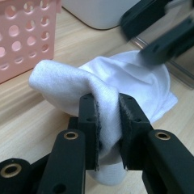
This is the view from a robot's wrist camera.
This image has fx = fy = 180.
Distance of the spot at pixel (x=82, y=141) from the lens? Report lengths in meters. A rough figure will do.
About 0.07 meters.
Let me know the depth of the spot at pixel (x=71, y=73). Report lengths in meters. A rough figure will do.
About 0.10 meters.
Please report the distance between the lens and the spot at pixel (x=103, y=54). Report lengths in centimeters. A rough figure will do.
About 23 centimeters.
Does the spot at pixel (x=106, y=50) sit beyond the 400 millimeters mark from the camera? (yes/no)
No.
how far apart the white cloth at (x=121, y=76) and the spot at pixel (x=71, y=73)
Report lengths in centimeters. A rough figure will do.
About 7 centimeters.
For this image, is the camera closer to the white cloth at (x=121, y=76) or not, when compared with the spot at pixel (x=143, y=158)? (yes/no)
No.
